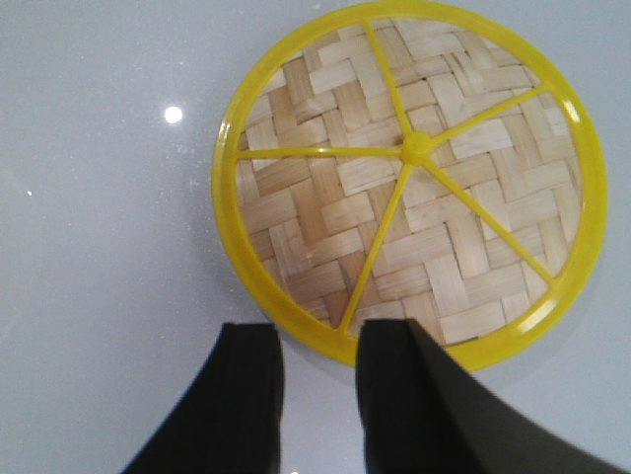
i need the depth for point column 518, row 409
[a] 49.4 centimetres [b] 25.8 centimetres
b
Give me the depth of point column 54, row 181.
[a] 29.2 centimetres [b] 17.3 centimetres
a
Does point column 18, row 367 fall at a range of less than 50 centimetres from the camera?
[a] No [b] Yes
b
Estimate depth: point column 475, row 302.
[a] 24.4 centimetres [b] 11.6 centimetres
a
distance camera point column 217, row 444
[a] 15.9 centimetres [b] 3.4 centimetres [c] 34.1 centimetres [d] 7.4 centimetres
d
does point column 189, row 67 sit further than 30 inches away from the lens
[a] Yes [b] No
b
